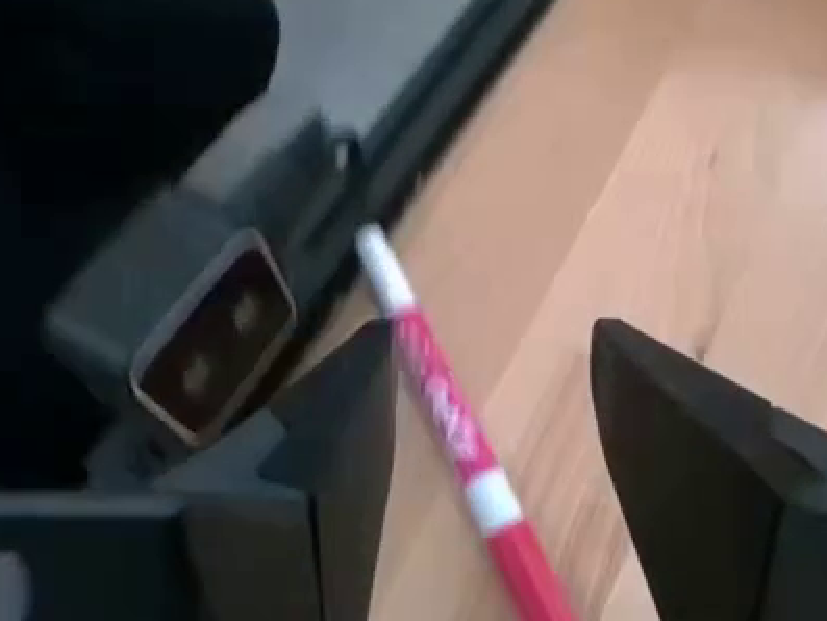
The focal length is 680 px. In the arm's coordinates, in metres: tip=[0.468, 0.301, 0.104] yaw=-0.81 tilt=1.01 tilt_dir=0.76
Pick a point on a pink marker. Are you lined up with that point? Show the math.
Pink marker: pixel (448, 417)
Where the gripper would land if lowered vertically: (458, 516)
Error right in the image ~ -0.002 m
Error up in the image ~ 0.025 m
Image right, in the arm's axes = (cos(yaw), sin(yaw)) = (cos(-0.81), sin(-0.81)) = (0.689, -0.724)
Image up, in the arm's axes = (-sin(yaw), cos(yaw)) = (0.724, 0.689)
Move = error right * image right + error up * image up = -0.002 * (0.689, -0.724) + 0.025 * (0.724, 0.689) = (0.017, 0.019) m
New position = tip + move = (0.468, 0.301) + (0.017, 0.019) = (0.485, 0.320) m
Distance to move = sqrt(0.017**2 + 0.019**2) = 0.025 m
Lined up (within 0.02 m)? 0.025 >= 0.02, so no
